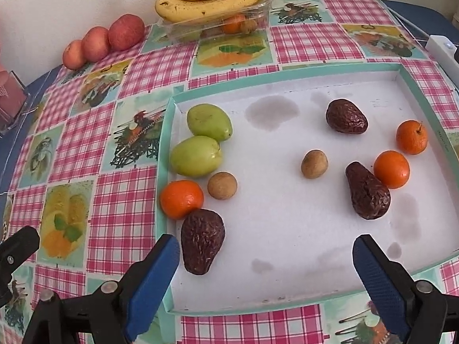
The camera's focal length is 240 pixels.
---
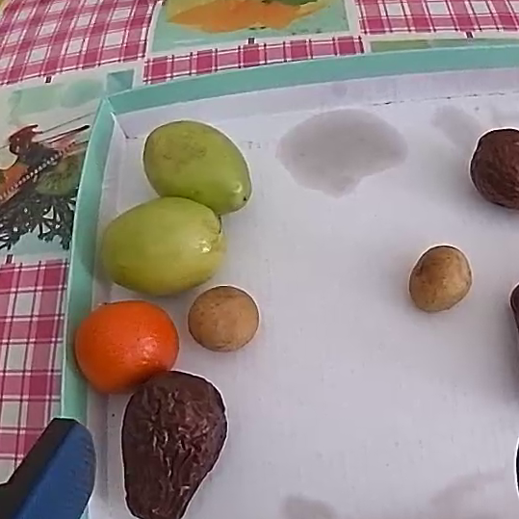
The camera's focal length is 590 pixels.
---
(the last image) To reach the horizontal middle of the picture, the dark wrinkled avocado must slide right.
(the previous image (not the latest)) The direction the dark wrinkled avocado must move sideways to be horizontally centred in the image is left.
